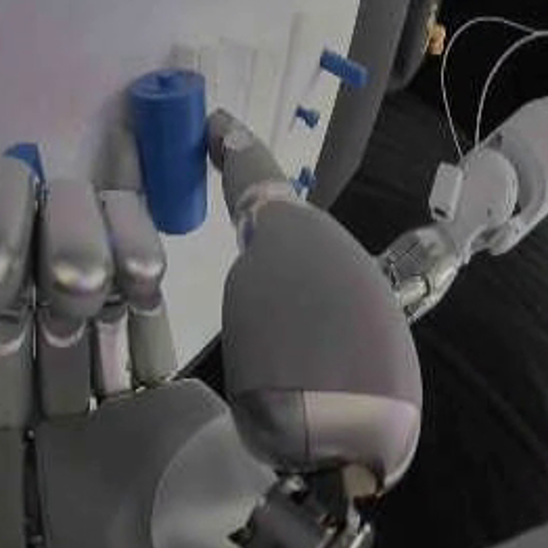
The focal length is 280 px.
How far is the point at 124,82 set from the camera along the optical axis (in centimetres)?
9.0

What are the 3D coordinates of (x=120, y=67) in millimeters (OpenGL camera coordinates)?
(-57, 65, -85)

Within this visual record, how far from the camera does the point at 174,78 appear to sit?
0.311ft

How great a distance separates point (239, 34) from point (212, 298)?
0.685 ft

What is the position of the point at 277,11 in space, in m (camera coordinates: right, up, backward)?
(0.011, 0.127, -0.145)

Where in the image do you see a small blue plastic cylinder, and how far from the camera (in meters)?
(170, 149), 0.099 meters

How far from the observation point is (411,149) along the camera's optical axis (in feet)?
5.879

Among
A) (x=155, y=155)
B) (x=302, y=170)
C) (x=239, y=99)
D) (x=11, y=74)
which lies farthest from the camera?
(x=302, y=170)

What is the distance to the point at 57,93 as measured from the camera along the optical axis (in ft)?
0.223

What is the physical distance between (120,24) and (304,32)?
151 mm

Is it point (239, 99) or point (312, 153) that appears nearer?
point (239, 99)

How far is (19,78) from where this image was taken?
53 mm

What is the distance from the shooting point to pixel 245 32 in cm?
13.3

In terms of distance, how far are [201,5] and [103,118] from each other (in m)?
0.063

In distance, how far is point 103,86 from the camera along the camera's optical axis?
8.3 cm

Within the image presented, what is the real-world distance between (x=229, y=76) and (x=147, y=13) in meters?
0.064

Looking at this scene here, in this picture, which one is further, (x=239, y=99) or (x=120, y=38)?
(x=239, y=99)

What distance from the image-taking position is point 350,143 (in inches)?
20.91
